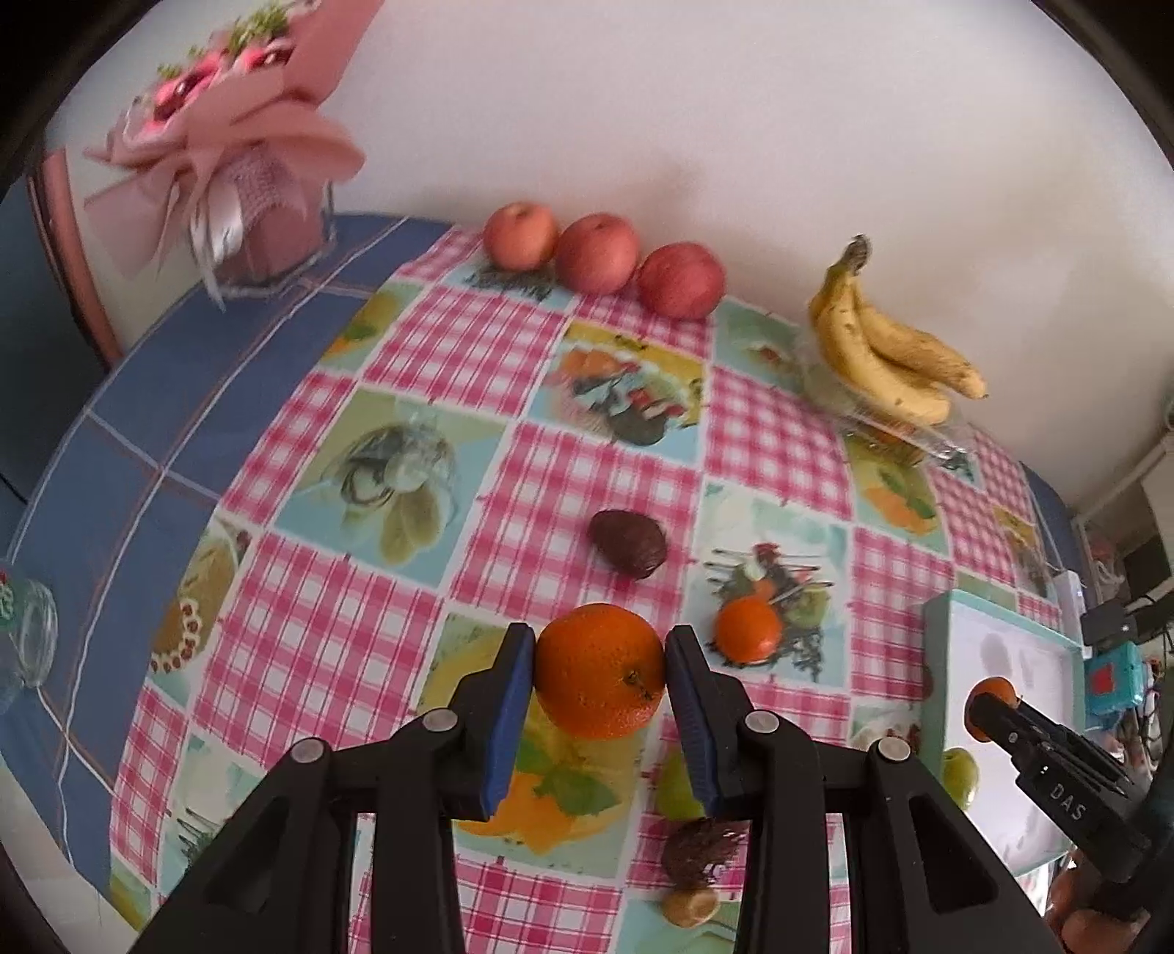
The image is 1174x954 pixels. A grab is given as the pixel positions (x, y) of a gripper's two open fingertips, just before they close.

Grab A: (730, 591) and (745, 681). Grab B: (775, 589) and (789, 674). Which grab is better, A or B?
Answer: A

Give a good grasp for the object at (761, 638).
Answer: [[715, 591], [762, 680]]

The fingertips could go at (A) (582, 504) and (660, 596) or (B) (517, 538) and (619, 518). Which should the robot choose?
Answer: A

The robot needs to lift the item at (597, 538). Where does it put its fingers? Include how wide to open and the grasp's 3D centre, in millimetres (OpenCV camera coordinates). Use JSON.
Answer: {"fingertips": [[560, 521], [685, 575]], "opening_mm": 76, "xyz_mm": [16, 18, 251]}

